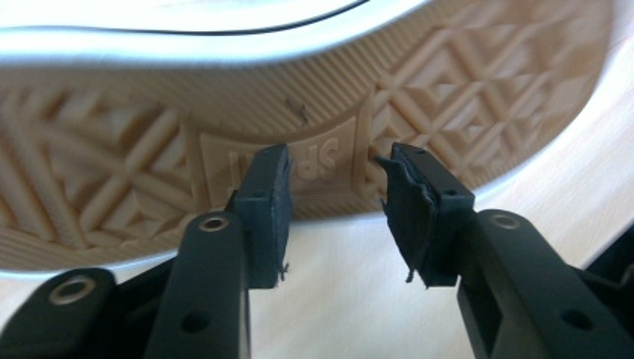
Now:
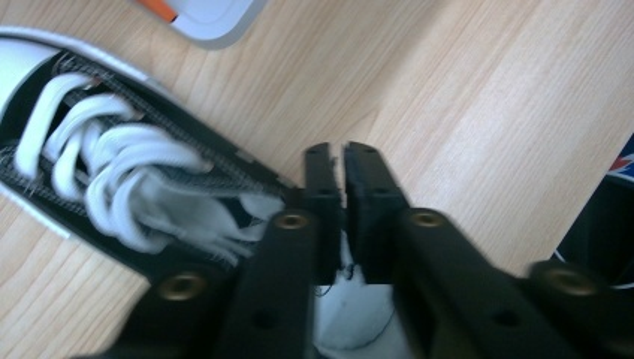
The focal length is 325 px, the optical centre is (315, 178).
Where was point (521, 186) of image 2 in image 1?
[564, 198]
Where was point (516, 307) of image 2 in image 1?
on the gripper
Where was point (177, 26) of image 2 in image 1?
out of view
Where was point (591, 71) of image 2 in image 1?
out of view
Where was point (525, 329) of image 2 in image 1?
on the gripper
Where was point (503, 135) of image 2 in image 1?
[566, 142]
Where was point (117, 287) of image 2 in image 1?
hidden
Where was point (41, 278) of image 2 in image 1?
out of view
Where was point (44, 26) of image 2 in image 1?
out of view
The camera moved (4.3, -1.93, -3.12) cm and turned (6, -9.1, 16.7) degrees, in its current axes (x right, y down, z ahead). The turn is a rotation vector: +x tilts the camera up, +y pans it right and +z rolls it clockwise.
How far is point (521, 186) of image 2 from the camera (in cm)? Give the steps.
In image 1: (564, 198)
Lens distortion: small
Without the rotation = (564, 198) rotated by (-6, 9.1, -16.7) degrees = (657, 145)
Shift in x = 657 - 521 = 136 px
Pixels from centre = 657 - 315 = 342 px
Depth = (focal length × move right - pixels from centre × move ahead) / shift = (325 × 4.3 - 342 × (-3.12)) / 136 = (1397.5 - (-1067.04)) / 136 = 2464.54 / 136 = 18.1 cm
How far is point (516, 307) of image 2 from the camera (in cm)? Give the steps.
In image 1: it moves with the camera, so can't triangulate
Depth by eye ≈ 5.2 cm
